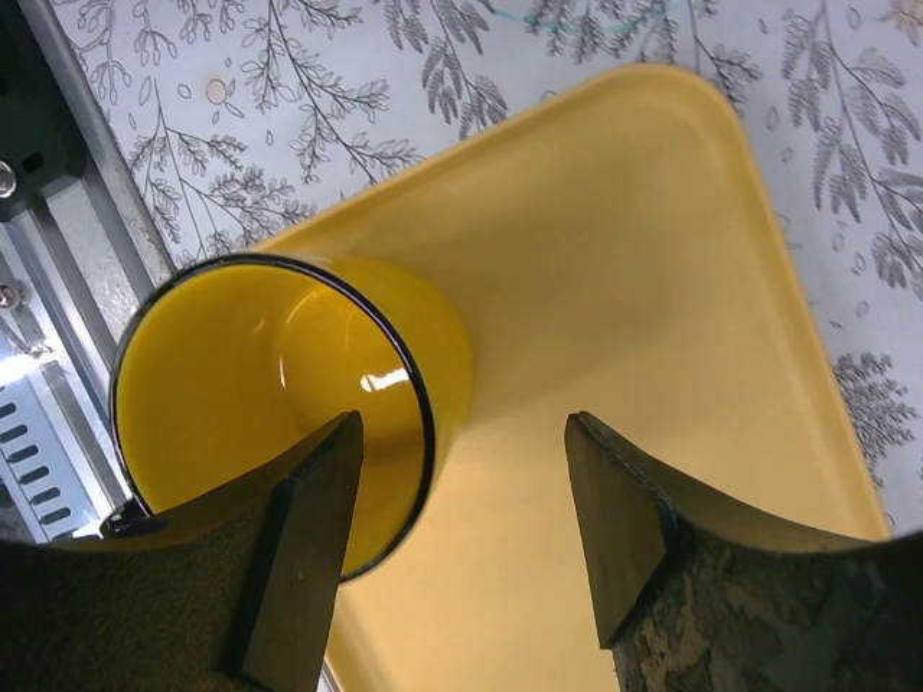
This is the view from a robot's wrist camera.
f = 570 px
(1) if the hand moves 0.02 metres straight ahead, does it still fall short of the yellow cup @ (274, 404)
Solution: yes
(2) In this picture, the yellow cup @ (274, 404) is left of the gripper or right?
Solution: Left, that's it.
